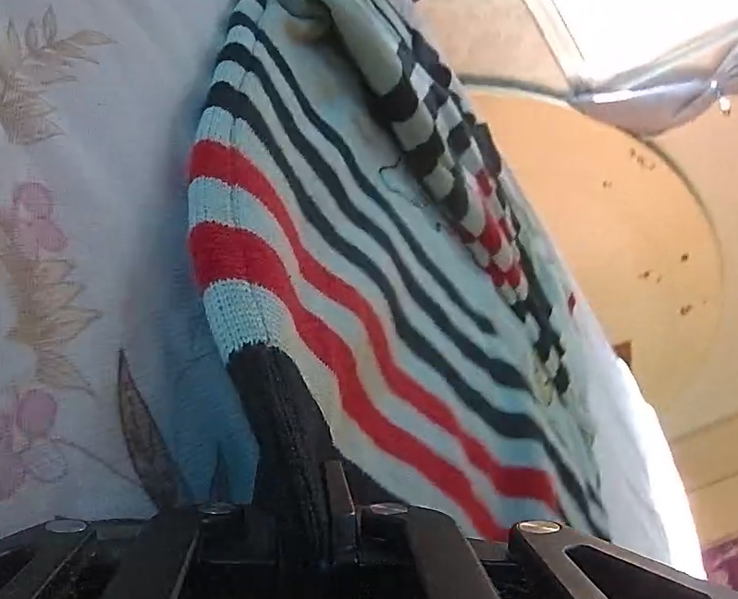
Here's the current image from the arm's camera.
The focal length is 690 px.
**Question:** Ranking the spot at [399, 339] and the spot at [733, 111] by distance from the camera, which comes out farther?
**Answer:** the spot at [733, 111]

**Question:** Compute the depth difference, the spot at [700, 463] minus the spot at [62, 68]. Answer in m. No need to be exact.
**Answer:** 2.8 meters

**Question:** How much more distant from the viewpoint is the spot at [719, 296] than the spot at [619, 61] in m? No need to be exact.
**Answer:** 0.6 meters

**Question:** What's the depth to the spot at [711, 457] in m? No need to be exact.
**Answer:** 2.9 meters

